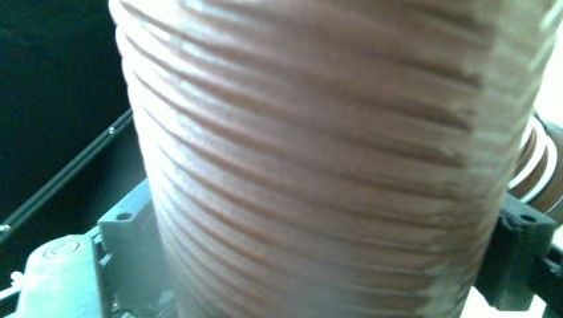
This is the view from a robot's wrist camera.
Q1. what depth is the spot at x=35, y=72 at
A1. 40.3 inches

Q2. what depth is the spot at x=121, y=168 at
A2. 45.3 inches

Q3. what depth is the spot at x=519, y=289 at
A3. 2.6 inches

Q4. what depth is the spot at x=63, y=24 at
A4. 42.3 inches

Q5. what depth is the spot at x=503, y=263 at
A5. 2.6 inches

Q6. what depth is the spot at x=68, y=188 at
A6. 41.7 inches

